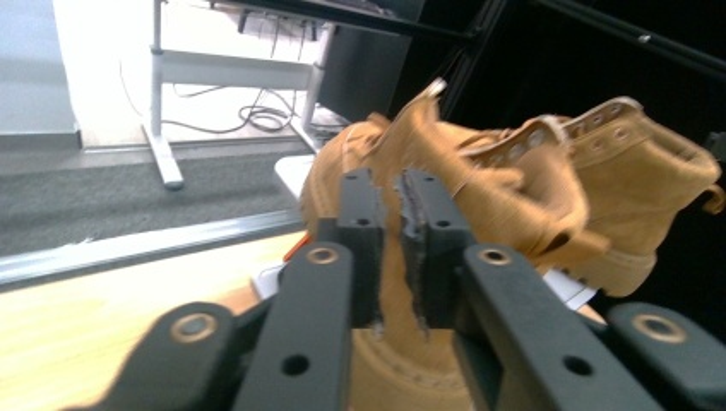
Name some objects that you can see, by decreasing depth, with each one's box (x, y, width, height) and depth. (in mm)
1. black cable: [238, 89, 57, 43]; 2081 mm
2. black cable: [428, 48, 36, 36]; 1505 mm
3. white metal table frame: [144, 0, 188, 190]; 1466 mm
4. tan leather boot: [563, 98, 160, 198]; 297 mm

